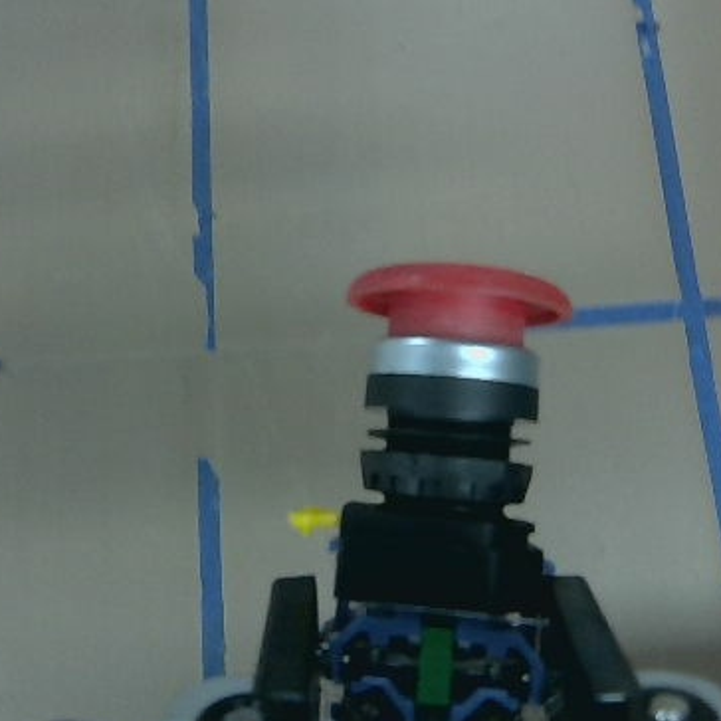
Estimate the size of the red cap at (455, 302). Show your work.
Actual size ≈ 3.6 cm
Opposite edges: (349, 293), (572, 313)
Size in pixels = √((572 - 349)² + (313 - 293)²) = 224 px
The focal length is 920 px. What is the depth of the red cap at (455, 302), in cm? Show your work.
Distance = focal length × actual size / size in pixels = 920 × 3.6 / 224 = 14.8 cm
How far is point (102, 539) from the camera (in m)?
0.433
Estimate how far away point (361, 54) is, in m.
0.495
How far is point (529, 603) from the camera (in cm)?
13.8
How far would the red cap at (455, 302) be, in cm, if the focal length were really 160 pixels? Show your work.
Distance = focal length × actual size / size in pixels = 160 × 3.6 / 224 = 2.6 cm
